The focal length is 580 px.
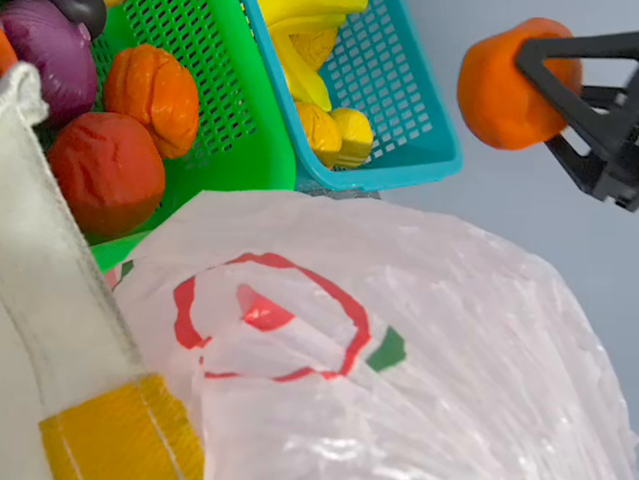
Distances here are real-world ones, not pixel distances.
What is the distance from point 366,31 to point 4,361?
0.581m

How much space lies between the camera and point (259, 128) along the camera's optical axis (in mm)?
415

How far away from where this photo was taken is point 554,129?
1.264 ft

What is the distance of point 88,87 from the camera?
0.354m

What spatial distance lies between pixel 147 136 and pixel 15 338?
25.2 centimetres

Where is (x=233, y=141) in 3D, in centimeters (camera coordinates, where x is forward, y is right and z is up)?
(42.4, -6.6, 6.7)

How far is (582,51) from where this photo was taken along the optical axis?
36.0 centimetres

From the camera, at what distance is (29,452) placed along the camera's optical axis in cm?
13.4

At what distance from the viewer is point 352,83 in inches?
26.10

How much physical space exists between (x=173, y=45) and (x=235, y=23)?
54 mm

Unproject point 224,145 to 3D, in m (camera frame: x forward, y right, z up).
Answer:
(0.427, -0.073, 0.065)

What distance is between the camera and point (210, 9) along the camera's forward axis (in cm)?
42.1

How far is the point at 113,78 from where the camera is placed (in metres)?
0.377

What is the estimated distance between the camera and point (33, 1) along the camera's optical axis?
1.107ft

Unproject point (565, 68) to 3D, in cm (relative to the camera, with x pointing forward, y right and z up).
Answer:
(37.1, 13.6, 9.1)
